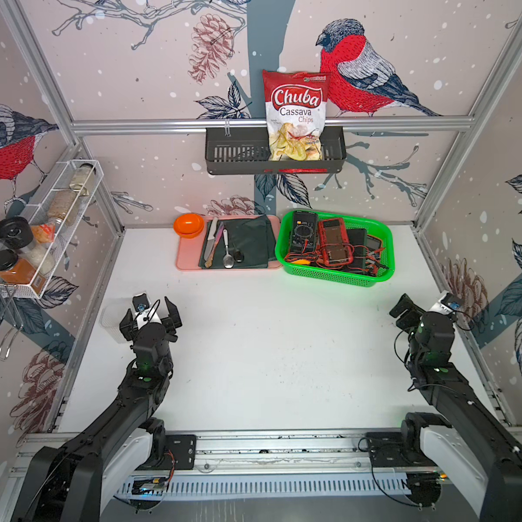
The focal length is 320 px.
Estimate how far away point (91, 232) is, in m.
1.119
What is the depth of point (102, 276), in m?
1.150
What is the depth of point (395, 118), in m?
0.964
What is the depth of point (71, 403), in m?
0.829
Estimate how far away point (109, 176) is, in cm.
111.5
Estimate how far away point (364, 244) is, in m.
1.019
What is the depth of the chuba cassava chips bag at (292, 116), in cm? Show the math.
Edge pixels: (290, 160), (295, 71)
Physical size ≈ 22.9 cm
Size in pixels = √((295 − 290)² + (160 − 71)²) = 89 px
Distance = focal length × physical size ÷ size in pixels = 320 × 22.9 ÷ 89 = 82.3 cm
